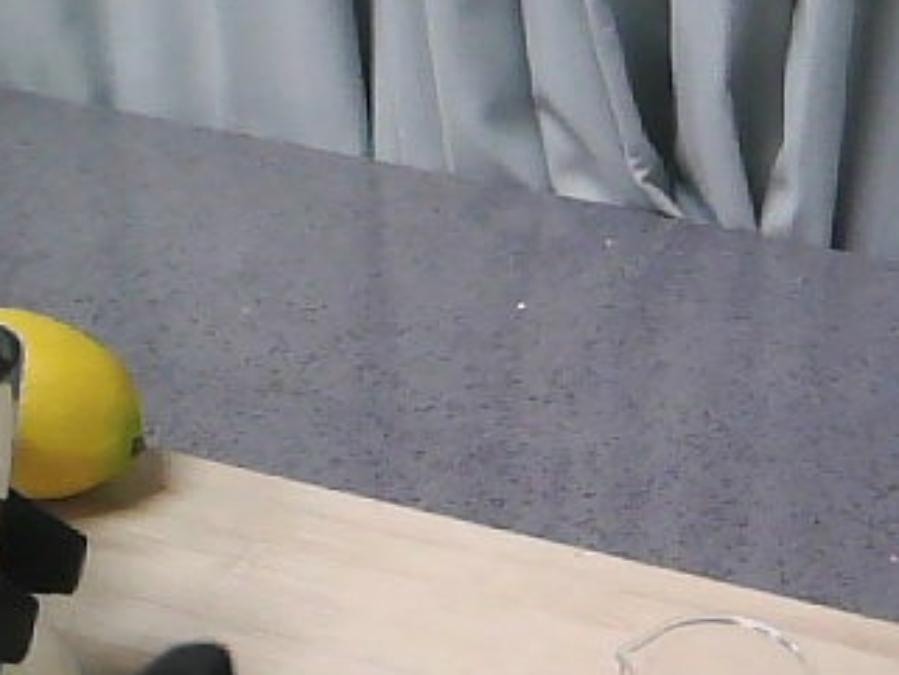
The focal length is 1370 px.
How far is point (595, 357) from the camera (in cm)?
62.6
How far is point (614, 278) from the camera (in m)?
0.697
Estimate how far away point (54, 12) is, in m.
0.872
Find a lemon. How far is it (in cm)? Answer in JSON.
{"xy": [79, 429], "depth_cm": 45.8}
